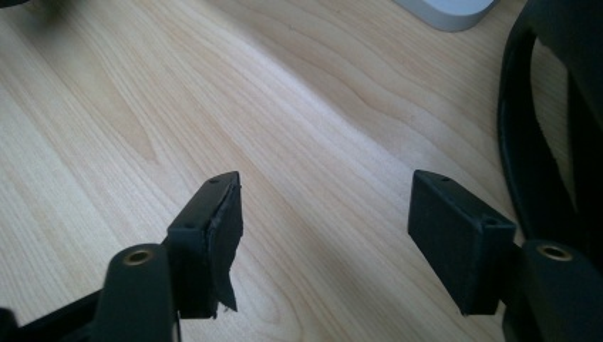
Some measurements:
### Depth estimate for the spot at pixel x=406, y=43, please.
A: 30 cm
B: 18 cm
B

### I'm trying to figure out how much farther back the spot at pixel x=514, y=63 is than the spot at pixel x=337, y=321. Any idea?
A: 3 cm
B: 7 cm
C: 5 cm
A

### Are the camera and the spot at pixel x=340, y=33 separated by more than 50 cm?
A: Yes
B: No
B

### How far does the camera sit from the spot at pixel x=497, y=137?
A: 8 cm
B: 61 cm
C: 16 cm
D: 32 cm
C

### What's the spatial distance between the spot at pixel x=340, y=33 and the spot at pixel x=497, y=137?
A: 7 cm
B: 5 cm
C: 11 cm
C

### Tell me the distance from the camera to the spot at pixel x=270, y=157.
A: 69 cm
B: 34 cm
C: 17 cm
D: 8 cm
C

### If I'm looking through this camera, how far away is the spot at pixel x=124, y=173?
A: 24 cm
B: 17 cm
B

